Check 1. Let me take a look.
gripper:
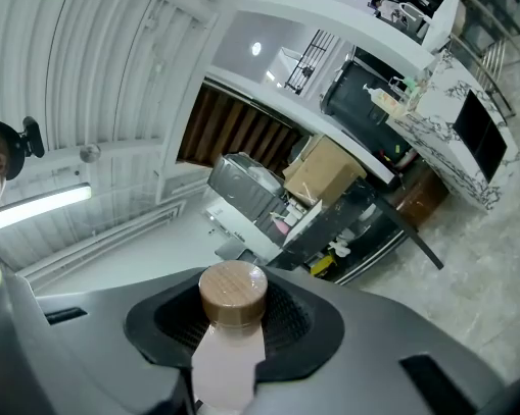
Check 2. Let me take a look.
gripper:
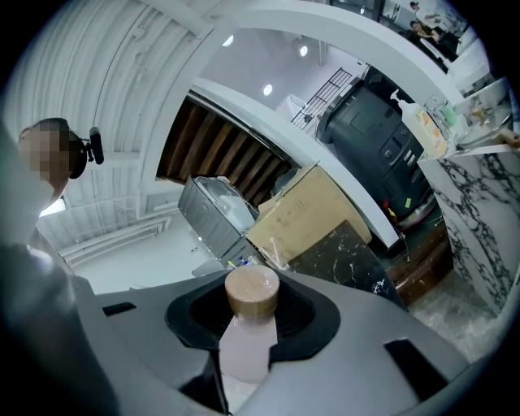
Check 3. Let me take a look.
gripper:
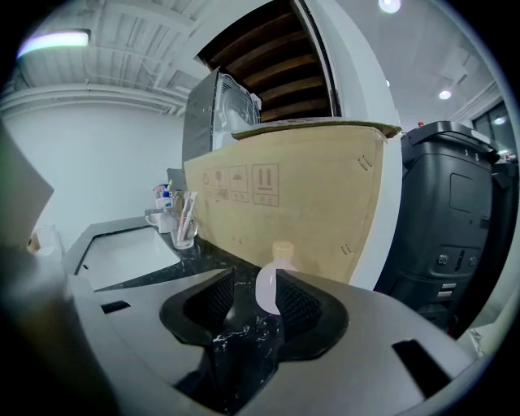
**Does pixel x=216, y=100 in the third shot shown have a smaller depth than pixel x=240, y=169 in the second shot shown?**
yes

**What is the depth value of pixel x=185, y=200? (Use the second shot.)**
127 cm

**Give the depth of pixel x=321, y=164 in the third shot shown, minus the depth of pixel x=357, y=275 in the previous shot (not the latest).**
-7 cm

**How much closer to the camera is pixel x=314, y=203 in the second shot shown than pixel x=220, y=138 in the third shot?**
24 cm

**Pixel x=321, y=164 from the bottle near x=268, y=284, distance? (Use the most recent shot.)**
19 cm

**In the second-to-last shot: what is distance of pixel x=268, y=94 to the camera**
406 cm

